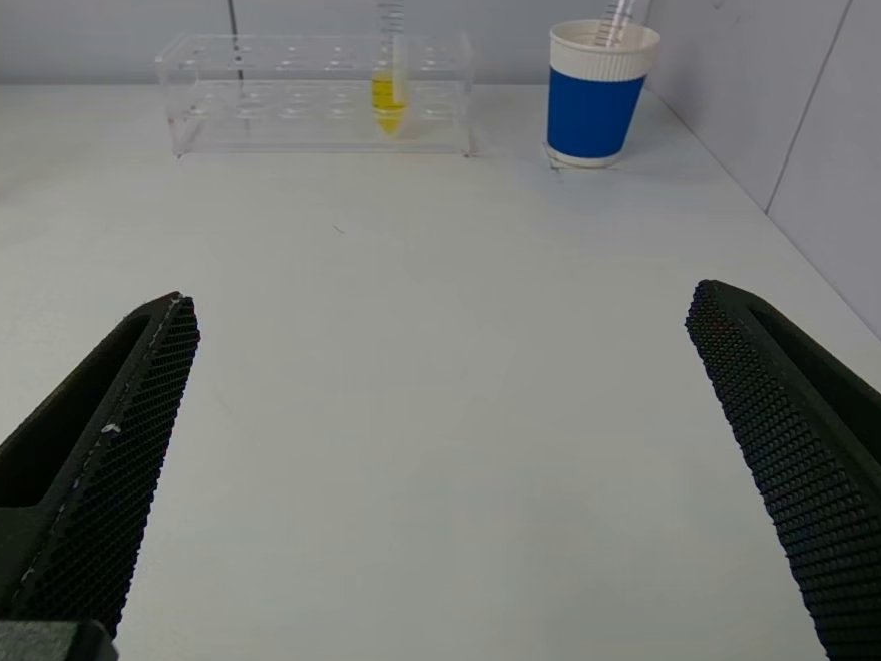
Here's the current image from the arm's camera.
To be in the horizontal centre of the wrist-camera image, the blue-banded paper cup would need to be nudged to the left.
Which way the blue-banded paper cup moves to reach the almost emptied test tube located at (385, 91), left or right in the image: left.
